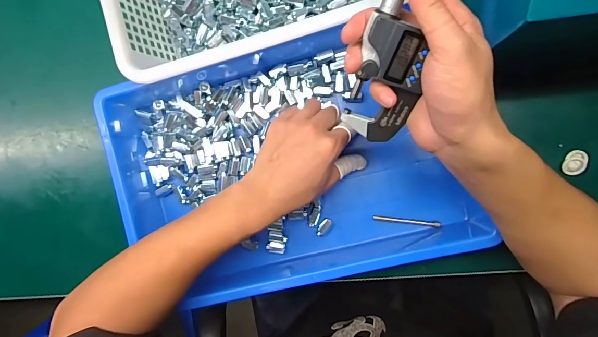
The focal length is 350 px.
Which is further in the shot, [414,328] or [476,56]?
[414,328]

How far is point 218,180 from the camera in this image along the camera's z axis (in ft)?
1.328

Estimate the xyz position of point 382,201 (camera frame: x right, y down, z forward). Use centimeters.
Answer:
(9.3, 3.7, 39.1)

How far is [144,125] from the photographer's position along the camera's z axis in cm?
42.4

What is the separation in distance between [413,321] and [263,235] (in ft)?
0.727

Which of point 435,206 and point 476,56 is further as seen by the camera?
point 435,206

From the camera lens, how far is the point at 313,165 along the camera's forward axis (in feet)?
1.050

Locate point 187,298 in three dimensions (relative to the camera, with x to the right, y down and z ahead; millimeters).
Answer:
(-114, 133, 359)

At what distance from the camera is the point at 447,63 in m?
0.214

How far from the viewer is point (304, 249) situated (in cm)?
40.2

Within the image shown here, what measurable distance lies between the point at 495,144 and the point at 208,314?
526 millimetres

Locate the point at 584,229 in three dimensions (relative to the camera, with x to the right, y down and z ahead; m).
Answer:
(0.217, 0.046, 0.266)

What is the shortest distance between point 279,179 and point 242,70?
14.6 centimetres

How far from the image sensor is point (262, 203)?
1.058 feet

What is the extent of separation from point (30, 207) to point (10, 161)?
2.53 inches

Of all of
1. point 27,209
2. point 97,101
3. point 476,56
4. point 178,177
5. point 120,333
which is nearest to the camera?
point 476,56

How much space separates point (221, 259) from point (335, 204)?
14.0 centimetres

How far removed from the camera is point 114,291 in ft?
0.982

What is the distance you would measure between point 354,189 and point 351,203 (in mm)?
16

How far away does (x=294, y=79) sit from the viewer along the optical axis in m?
0.390

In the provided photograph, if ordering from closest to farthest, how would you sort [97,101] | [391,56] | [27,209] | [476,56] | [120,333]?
[476,56], [391,56], [120,333], [97,101], [27,209]

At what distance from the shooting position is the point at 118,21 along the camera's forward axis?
345mm

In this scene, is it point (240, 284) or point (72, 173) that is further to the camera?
point (72, 173)
